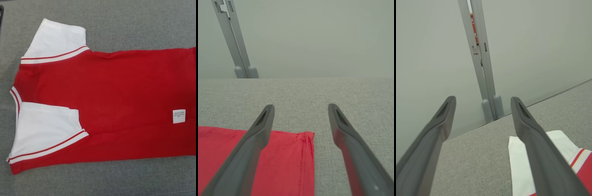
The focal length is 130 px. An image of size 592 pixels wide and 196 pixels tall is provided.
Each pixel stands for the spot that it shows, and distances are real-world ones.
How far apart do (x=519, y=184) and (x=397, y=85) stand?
0.490m

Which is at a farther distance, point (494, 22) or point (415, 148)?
point (494, 22)

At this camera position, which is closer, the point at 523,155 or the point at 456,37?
the point at 523,155

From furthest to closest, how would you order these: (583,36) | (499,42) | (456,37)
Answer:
(583,36)
(499,42)
(456,37)

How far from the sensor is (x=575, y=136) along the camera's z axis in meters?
0.290

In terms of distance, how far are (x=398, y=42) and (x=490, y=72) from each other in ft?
1.181

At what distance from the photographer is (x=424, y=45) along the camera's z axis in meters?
0.425

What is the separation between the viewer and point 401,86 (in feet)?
1.493

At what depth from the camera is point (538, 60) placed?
0.655 metres

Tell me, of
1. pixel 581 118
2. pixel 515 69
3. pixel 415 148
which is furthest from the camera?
pixel 515 69

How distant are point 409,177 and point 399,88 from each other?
0.517 metres

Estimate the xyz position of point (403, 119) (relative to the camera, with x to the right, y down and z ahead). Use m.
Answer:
(-0.378, 0.092, 0.516)

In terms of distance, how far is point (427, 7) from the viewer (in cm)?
37.9

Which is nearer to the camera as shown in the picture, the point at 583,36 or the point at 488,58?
the point at 488,58

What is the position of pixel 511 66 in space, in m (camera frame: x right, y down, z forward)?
(0.078, -0.143, 0.613)

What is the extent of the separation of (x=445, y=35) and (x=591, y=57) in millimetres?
811

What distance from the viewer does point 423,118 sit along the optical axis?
555mm

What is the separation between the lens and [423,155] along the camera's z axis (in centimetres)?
6.0

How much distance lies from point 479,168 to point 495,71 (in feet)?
1.390

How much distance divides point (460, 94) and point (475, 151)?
0.331 meters

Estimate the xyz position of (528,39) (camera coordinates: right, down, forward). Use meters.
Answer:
(0.146, -0.250, 0.578)

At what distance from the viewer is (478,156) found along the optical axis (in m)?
0.278

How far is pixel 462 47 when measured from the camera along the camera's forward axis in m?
0.483
